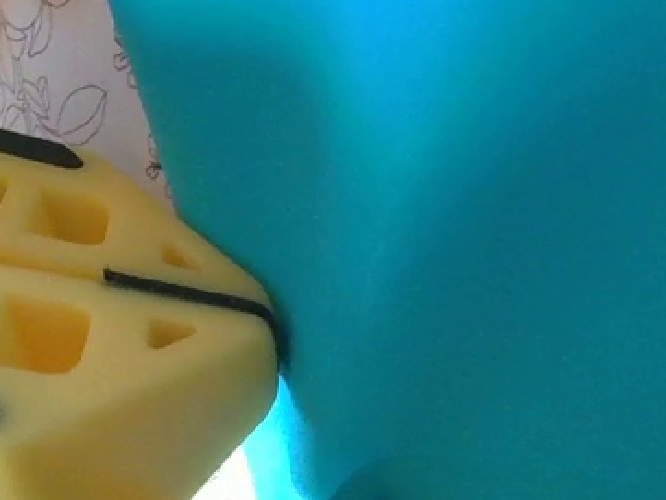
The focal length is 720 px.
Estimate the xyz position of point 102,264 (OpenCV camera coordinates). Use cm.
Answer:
(-2.8, 0.2, 8.6)

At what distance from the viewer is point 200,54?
88 mm

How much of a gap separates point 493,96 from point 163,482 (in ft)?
0.182

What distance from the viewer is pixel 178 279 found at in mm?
89

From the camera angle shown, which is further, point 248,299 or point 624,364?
point 248,299

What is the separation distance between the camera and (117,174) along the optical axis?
0.336 feet

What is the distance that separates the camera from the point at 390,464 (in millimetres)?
86

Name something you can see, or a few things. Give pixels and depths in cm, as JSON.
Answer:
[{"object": "paper", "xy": [554, 168], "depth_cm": 6.1}]

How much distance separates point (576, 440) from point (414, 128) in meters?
0.033

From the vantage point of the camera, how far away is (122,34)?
10.0cm

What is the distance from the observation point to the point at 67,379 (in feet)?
0.235

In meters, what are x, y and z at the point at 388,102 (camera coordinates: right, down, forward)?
(0.005, -0.014, 0.069)

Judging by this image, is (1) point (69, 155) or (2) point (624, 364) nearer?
(2) point (624, 364)

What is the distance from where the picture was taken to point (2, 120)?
143 mm

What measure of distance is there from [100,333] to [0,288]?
0.040 ft

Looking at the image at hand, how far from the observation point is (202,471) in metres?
0.087
